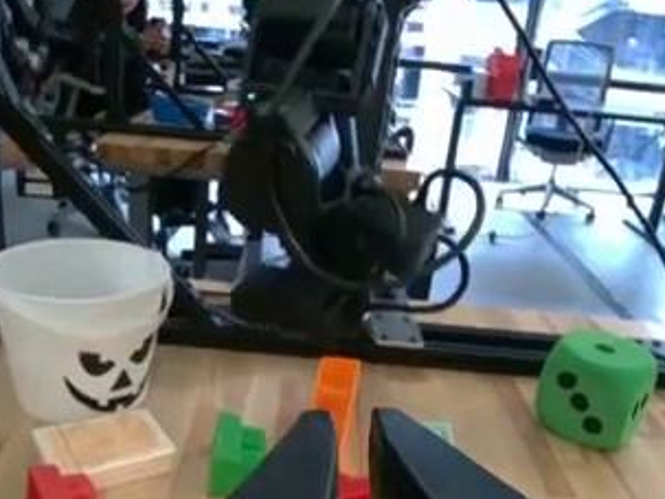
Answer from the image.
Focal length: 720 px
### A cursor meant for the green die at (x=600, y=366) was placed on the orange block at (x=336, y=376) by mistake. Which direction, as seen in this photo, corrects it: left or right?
right

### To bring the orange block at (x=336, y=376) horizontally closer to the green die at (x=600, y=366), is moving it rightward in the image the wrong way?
no

